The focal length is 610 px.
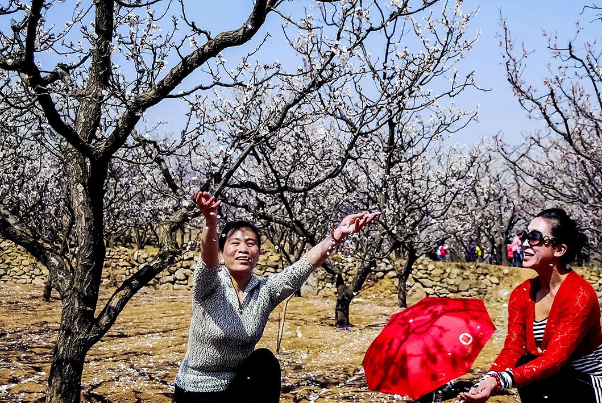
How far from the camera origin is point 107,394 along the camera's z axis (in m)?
5.48

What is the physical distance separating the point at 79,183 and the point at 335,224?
8347mm

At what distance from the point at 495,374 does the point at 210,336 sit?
1.71 meters

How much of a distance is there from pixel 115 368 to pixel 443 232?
17.6 meters

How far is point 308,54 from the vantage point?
251 inches

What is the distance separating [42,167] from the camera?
680 inches

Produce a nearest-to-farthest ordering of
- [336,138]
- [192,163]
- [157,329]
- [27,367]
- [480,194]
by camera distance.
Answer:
[27,367] → [192,163] → [157,329] → [336,138] → [480,194]

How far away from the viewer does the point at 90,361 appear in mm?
6859

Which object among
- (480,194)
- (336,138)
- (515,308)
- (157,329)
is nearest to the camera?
(515,308)

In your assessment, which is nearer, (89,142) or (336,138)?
(89,142)

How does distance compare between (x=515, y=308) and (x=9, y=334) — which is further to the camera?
(x=9, y=334)

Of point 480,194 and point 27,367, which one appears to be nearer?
point 27,367

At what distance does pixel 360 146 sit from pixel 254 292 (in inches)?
247

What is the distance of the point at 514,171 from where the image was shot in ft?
39.0

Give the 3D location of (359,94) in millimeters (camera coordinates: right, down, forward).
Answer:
(938, -1703, 9625)

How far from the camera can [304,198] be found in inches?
413

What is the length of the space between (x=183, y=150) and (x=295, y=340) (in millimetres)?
7781

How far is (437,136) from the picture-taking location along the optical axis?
1148 centimetres

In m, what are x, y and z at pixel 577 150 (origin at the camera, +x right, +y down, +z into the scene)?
(3.89, -0.71, 8.24)

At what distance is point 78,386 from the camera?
15.0 ft

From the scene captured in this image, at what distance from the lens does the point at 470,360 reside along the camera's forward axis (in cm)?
441

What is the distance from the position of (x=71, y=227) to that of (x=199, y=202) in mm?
8179

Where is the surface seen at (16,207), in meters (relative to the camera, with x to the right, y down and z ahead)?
(-5.66, 0.13, 12.78)
